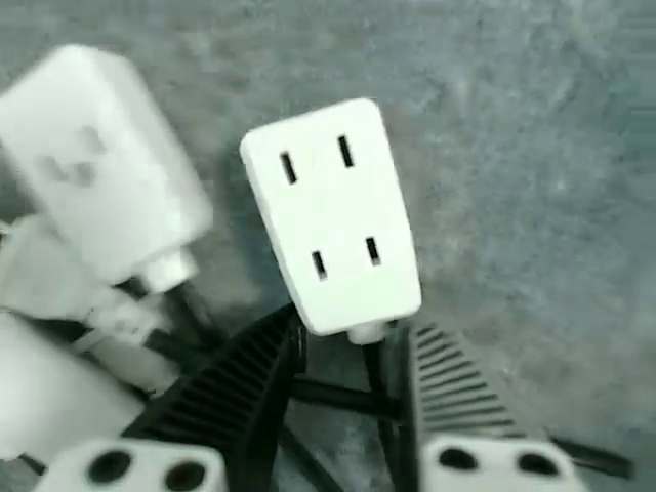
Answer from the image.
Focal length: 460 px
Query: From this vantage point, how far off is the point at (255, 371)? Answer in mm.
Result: Around 101 mm.
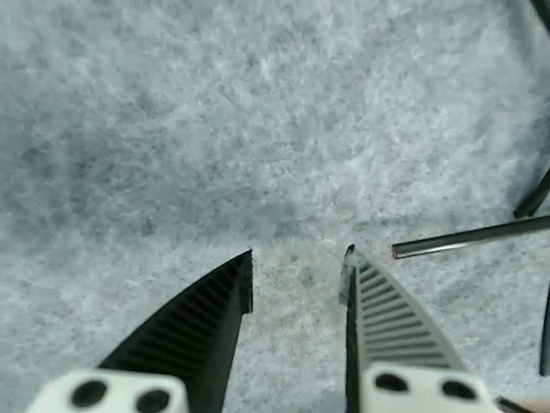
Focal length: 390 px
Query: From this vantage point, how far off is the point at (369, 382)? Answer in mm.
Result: Around 71 mm.
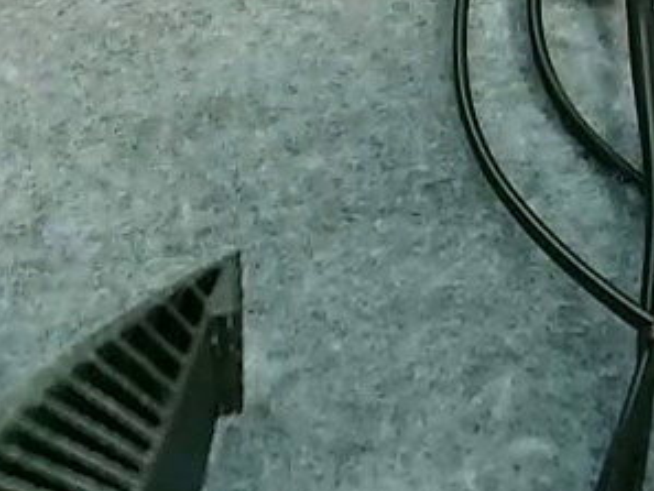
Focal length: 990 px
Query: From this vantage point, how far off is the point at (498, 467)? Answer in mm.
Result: Around 189 mm.
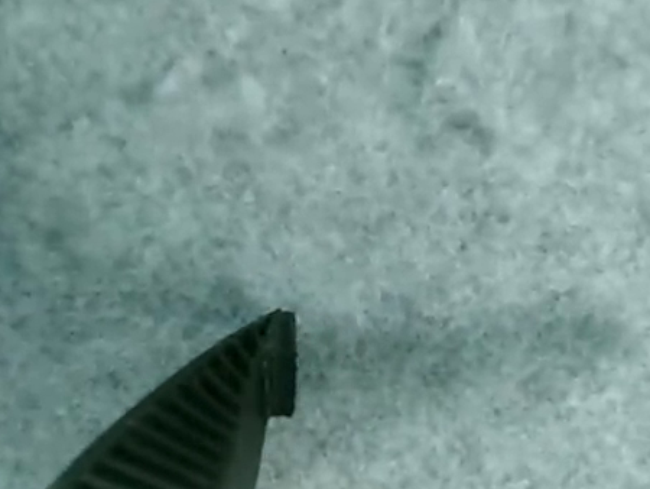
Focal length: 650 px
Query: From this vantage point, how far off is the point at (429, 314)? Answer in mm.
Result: Around 125 mm.
